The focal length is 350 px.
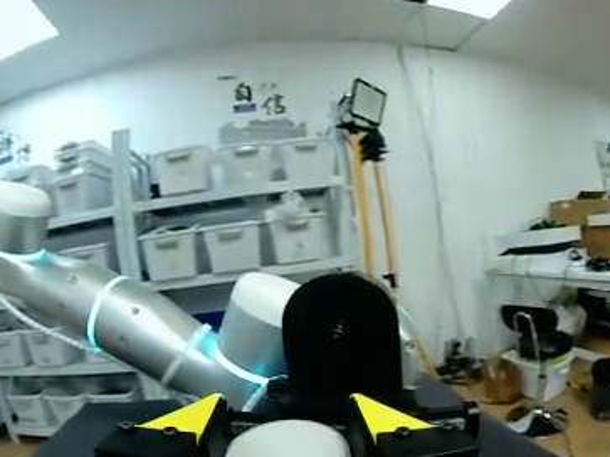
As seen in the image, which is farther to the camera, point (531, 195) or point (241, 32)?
point (531, 195)

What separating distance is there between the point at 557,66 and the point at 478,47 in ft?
3.231

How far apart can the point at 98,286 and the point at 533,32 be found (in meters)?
3.261

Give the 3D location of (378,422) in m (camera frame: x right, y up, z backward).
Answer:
(0.022, -0.054, -0.088)

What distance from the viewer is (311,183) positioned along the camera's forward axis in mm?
1835

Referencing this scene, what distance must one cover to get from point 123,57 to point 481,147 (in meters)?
2.768

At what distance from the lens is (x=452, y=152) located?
7.941 ft

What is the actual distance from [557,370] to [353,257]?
1.299m

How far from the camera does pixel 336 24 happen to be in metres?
2.246

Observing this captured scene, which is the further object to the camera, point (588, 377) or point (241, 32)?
point (241, 32)

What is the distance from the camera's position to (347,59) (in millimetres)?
2422

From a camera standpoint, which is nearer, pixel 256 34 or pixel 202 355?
pixel 202 355

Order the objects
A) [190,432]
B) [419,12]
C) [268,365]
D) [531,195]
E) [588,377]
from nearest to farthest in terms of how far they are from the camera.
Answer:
[190,432] → [268,365] → [588,377] → [419,12] → [531,195]

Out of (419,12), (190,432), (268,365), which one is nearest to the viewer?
(190,432)

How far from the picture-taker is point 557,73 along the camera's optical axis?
8.800 feet

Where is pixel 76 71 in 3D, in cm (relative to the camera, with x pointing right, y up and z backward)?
(-171.4, 128.7, -212.4)

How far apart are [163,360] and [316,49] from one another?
2.557 meters

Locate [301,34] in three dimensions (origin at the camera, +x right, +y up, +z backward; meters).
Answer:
(-0.012, 1.445, -2.344)

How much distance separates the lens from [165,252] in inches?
63.54

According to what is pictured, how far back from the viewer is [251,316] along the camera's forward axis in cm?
32.5

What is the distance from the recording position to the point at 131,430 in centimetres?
7.4

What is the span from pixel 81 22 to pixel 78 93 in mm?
634

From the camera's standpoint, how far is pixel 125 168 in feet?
5.493
